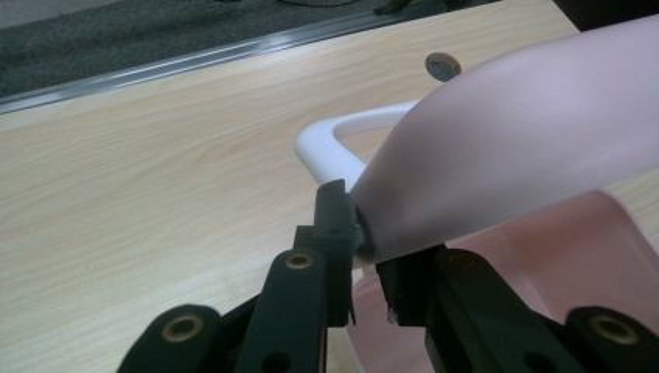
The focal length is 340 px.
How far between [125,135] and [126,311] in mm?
170

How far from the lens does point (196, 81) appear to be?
372mm

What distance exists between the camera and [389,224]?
0.269 ft

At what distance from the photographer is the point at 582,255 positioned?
0.972 ft

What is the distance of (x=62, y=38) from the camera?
1115mm

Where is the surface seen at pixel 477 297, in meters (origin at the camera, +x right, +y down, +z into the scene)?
(0.028, 0.021, 0.063)

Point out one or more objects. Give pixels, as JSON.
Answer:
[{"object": "white handle", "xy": [327, 148]}]

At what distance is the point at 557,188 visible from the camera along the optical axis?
0.058 metres

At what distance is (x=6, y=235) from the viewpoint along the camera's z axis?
0.290 meters

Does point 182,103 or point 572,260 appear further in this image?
point 182,103

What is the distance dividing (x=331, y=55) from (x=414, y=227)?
379mm

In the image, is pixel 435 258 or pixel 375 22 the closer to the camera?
pixel 435 258

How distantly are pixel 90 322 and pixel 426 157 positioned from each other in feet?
1.050

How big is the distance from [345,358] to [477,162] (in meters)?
0.276

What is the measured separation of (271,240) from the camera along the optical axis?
0.320m

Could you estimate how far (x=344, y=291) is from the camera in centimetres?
8.1

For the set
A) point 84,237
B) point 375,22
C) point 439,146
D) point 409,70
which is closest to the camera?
point 439,146

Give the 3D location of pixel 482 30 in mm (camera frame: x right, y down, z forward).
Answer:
(213, -218, 467)
